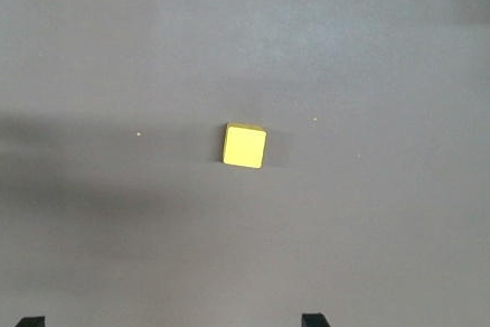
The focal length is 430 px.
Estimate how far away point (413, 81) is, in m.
0.588
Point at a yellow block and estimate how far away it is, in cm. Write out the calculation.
Location: (243, 151)
Opposite edges: (241, 166), (247, 125)
Size in pixels = √((247 - 241)² + (166 - 125)²) = 41 px
Actual size ≈ 5.4 cm
Depth = focal length × actual size / size in pixels = 430 × 5.4 / 41 = 56.6 cm
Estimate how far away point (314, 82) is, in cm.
59.3
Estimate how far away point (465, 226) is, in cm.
63.2
